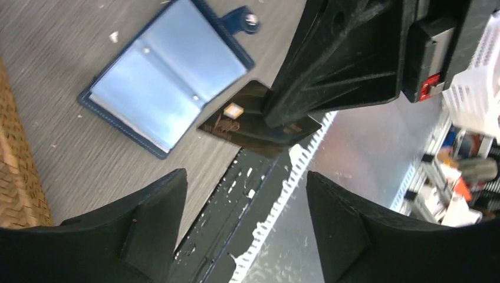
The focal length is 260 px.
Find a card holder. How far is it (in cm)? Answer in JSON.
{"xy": [183, 60], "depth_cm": 27.0}
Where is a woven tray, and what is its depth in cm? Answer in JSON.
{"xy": [25, 212], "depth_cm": 18.1}
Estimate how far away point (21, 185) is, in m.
0.177
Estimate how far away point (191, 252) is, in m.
0.335
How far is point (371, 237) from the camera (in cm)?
7.0
